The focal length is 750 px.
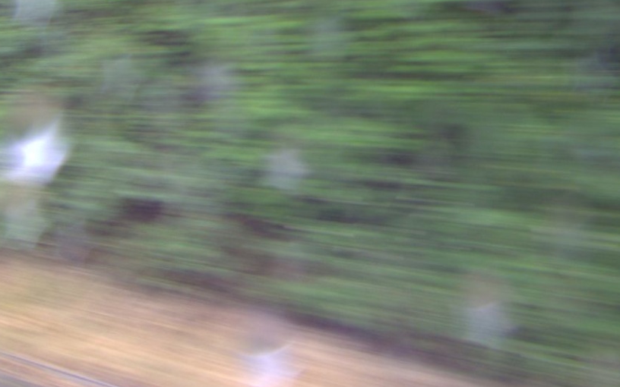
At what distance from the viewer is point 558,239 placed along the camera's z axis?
490cm

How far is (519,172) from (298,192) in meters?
1.52

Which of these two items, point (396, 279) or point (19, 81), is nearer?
point (396, 279)

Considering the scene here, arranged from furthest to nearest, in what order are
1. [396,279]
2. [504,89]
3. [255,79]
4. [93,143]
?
[93,143] > [255,79] > [396,279] > [504,89]

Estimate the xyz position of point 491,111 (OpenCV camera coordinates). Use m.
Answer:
(1.30, -0.57, 5.57)

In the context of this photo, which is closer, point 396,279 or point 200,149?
point 396,279

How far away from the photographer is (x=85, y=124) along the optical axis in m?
7.88

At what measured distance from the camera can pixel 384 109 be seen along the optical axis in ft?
17.2

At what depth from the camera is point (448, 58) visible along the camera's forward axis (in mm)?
5147

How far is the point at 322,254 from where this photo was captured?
5.58 meters

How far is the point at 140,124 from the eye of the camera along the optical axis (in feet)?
21.2

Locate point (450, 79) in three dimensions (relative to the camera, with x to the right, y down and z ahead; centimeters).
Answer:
(95, -75, 524)

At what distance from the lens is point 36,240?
7.02 meters

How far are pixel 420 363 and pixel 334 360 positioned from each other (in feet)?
1.94

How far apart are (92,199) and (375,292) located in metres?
2.41

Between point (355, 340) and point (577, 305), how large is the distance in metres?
1.55

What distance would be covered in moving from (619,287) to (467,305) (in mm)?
857

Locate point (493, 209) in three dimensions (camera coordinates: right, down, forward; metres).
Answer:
(1.31, 0.11, 5.50)

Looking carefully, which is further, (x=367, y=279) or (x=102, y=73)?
(x=102, y=73)

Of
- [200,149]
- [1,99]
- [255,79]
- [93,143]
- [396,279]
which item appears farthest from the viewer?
[1,99]

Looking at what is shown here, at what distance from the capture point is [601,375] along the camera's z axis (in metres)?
4.47

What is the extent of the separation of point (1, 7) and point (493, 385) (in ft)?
19.7

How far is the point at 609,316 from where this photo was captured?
176 inches
